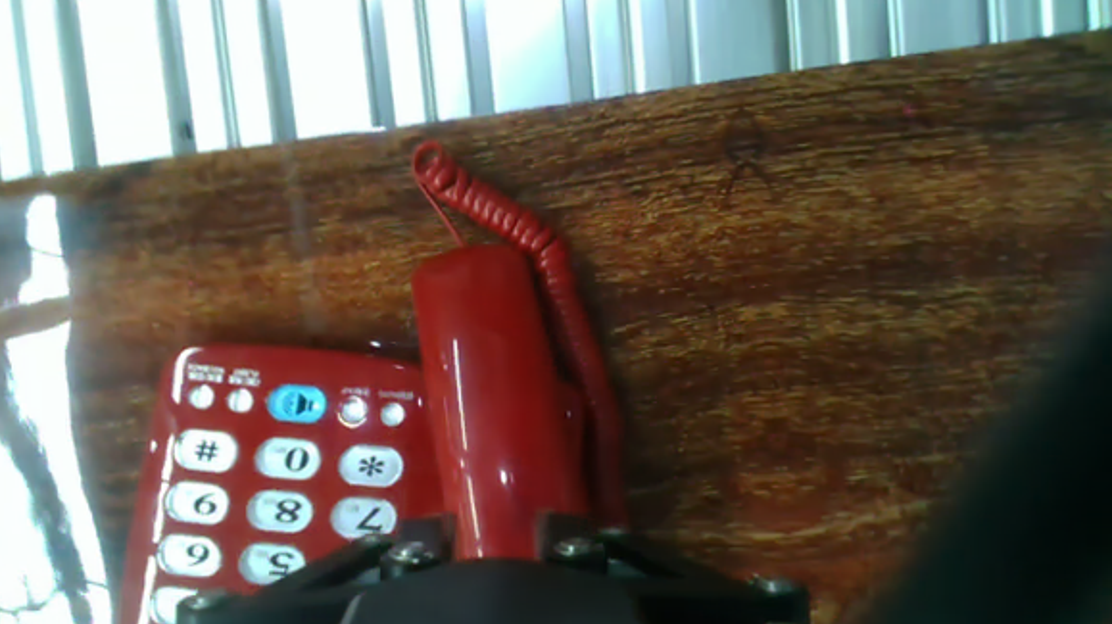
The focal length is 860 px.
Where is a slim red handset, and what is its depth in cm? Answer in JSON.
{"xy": [513, 477], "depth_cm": 30.4}
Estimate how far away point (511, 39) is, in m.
0.342
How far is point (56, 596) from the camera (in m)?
0.357
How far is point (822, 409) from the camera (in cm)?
34.7
